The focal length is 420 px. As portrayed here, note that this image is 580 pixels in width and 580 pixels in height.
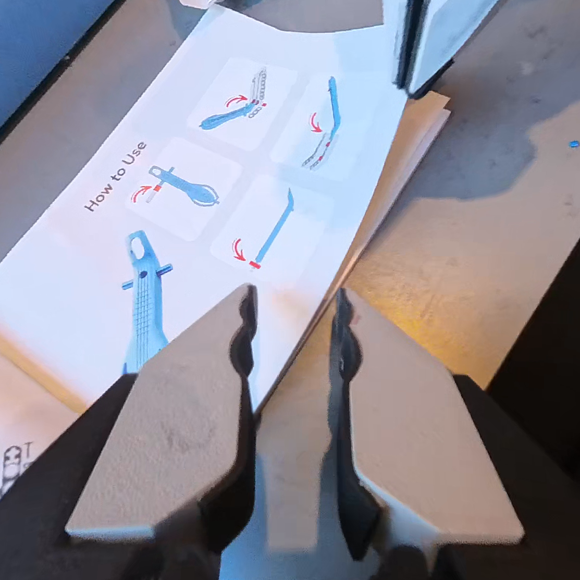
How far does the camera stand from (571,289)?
9.28 inches

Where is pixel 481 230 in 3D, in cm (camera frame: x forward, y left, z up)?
(17.0, -7.7, 2.2)

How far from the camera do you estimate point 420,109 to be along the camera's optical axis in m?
0.189

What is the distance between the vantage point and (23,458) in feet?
0.425

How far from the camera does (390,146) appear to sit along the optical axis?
18.2 cm

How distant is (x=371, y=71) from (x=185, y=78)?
89 mm

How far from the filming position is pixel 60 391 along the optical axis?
0.164 meters

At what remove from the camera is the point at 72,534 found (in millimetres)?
60

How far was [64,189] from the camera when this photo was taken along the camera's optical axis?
7.98 inches

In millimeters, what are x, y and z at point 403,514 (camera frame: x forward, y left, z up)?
(62, -18, -36)

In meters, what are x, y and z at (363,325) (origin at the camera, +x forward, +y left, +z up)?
(0.109, -0.019, -0.010)

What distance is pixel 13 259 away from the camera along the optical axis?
192 mm

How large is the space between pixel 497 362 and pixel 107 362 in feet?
0.490

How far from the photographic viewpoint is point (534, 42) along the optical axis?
0.649 feet
